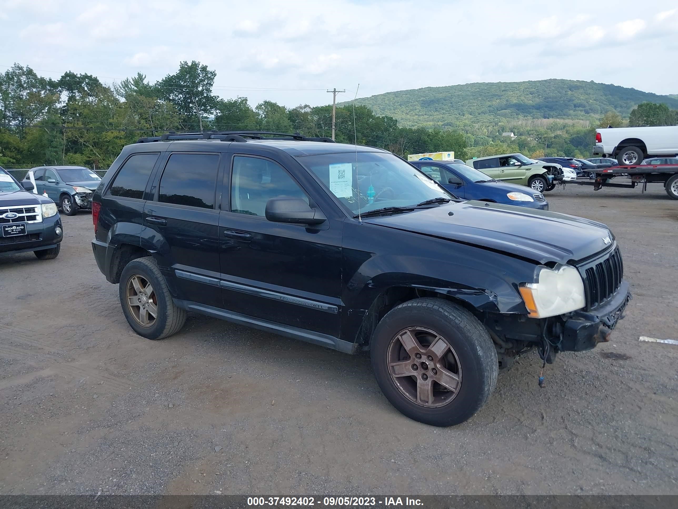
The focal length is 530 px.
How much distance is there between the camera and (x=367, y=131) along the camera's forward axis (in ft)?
69.5

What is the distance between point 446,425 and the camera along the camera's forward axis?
3438mm

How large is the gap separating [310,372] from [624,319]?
3365 millimetres

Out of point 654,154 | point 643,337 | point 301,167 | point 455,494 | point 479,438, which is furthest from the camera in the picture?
point 654,154

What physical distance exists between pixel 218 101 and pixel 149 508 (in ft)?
269

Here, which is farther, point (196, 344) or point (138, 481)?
point (196, 344)

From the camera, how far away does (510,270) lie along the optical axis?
124 inches

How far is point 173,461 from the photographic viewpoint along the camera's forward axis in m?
3.19

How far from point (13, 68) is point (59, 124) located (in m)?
21.5

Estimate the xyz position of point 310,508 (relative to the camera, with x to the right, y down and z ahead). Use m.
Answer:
(-0.15, 1.32, 2.75)

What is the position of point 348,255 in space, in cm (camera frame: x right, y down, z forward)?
(7, 0, 371)

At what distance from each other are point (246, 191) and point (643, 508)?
3.41 metres

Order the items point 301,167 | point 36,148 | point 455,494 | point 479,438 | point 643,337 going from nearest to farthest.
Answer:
point 455,494 → point 479,438 → point 301,167 → point 643,337 → point 36,148

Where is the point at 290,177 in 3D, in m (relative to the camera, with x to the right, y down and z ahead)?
(-0.38, -0.60, 4.12)

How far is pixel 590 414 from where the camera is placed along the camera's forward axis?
141 inches

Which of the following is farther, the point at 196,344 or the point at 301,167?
the point at 196,344

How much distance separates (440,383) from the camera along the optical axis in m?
3.43

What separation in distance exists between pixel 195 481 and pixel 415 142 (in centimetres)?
5480

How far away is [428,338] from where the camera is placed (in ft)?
11.5

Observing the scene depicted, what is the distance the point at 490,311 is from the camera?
10.5 ft

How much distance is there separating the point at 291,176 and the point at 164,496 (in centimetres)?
236

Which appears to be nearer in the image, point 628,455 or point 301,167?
point 628,455

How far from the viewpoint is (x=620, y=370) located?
4234 mm
